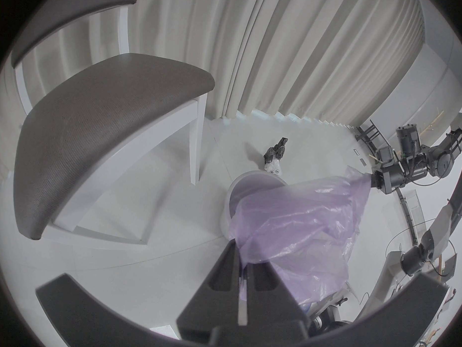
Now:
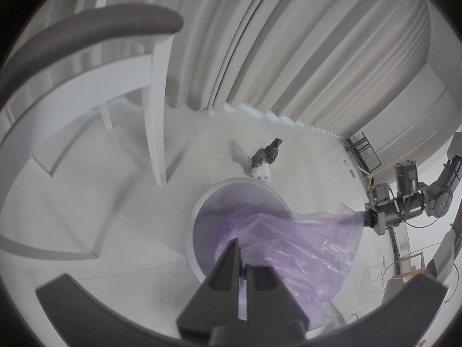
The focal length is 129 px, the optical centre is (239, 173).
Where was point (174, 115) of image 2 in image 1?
hidden
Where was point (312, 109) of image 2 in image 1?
[316, 105]
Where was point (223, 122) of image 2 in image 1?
[236, 127]
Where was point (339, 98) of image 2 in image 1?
[341, 90]
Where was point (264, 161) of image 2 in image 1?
[274, 158]
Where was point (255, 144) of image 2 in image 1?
[266, 144]
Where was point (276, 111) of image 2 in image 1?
[282, 111]
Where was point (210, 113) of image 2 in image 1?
[224, 121]
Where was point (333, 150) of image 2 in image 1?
[342, 140]
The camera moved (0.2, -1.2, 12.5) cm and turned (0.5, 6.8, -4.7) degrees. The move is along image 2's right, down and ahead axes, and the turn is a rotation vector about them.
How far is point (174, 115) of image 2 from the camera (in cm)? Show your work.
Match in image 1: hidden, so can't triangulate
Depth: about 57.8 cm
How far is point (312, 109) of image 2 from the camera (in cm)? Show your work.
Match in image 1: (316, 105)
Lens distortion: too large to triangulate
Depth: about 107.5 cm
